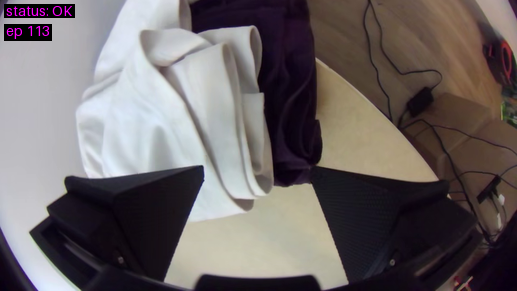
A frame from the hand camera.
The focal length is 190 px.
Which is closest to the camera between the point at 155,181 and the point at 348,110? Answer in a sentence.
The closer one is the point at 155,181.
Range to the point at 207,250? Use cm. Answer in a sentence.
It's about 29.7 centimetres away.
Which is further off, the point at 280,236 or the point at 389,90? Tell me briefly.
The point at 389,90, I'd say.
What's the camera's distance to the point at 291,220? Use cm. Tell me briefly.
Approximately 21.1 centimetres.
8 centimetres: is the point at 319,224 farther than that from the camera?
Yes
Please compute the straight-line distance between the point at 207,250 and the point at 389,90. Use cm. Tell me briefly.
roughly 103.9 centimetres
